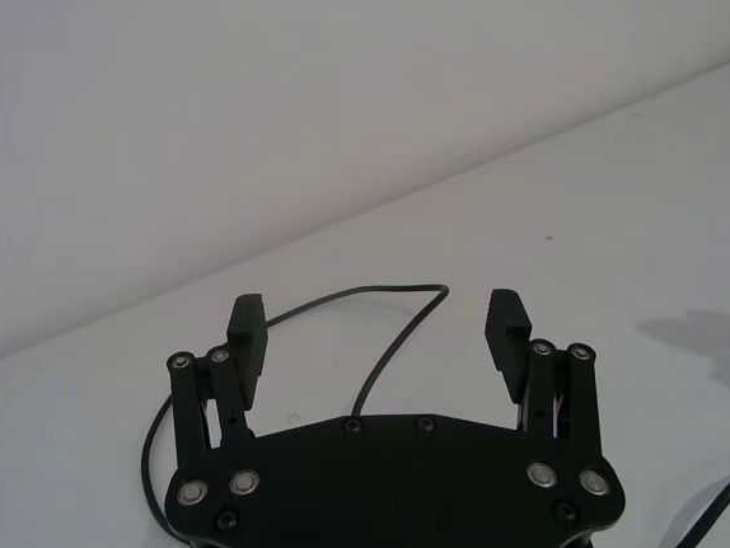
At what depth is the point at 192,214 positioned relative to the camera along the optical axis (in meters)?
0.47

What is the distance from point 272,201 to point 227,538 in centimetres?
42.7

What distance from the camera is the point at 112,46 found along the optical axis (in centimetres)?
36.6

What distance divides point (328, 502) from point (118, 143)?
39.0 cm

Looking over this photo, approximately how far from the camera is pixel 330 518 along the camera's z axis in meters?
0.10

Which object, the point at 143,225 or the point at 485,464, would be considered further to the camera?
the point at 143,225

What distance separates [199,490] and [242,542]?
1.6 cm

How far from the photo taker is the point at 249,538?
3.65 inches

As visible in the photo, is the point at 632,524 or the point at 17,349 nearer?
the point at 632,524

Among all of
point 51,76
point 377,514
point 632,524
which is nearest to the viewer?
point 377,514

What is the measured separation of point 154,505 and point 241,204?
0.899 feet

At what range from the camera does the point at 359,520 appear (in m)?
0.10

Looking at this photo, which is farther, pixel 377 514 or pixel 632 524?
pixel 632 524

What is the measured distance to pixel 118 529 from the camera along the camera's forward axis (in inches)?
12.28

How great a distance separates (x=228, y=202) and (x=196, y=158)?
5.4cm

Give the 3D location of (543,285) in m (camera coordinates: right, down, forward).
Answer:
(0.144, 0.009, 0.404)

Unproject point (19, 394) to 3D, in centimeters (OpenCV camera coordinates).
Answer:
(-29.1, 10.2, 41.4)

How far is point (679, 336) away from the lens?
33.7 centimetres

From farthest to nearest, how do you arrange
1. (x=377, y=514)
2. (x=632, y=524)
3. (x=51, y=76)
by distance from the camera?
(x=51, y=76) → (x=632, y=524) → (x=377, y=514)

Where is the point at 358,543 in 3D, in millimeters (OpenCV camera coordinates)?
(-1, 50, 92)

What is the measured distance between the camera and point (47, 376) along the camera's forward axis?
42.8 centimetres

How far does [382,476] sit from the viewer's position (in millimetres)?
104

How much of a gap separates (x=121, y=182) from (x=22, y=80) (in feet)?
0.33
